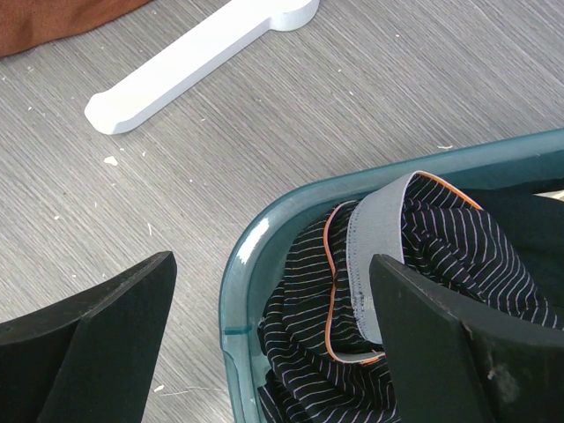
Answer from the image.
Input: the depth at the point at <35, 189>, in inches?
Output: about 12.0 inches
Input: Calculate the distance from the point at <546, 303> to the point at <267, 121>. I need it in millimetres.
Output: about 226 millimetres
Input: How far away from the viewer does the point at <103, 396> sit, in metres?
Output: about 0.089 metres
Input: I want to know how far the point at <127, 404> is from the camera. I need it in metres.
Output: about 0.104 metres
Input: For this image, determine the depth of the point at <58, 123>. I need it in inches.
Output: about 12.3 inches
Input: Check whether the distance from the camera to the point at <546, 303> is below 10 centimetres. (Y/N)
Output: N
